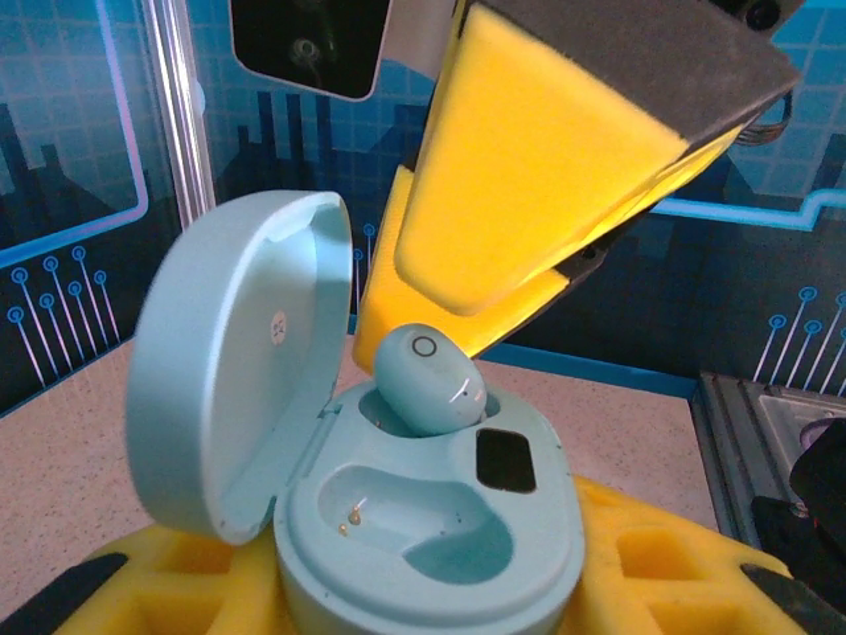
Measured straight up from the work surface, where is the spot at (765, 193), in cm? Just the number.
23.0
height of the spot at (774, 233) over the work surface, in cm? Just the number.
18.9
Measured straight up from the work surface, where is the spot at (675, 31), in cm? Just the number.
36.0
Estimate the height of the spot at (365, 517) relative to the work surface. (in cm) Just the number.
30.1
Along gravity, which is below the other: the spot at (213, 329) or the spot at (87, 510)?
spot at (87, 510)
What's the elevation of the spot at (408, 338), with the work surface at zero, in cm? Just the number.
31.3
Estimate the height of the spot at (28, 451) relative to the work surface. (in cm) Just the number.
0.0
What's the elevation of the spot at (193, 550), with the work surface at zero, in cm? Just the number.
29.9
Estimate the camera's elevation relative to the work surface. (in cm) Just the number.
35.7
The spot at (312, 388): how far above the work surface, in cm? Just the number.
30.2
